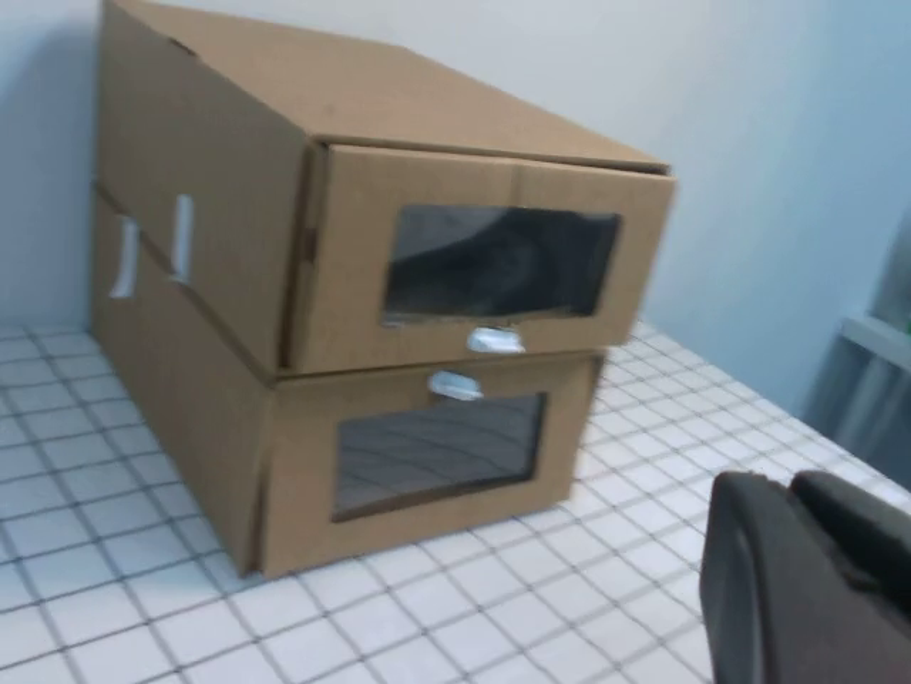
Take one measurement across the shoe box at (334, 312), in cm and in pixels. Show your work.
Actual size ≈ 42.8 cm
Edge pixels: (91, 267), (604, 362)
Size in the image = sqrt((604 - 91)^2 + (362 - 267)^2) = 522 px
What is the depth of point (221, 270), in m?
0.514
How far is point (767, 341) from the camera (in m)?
1.388
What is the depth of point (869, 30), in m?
1.177
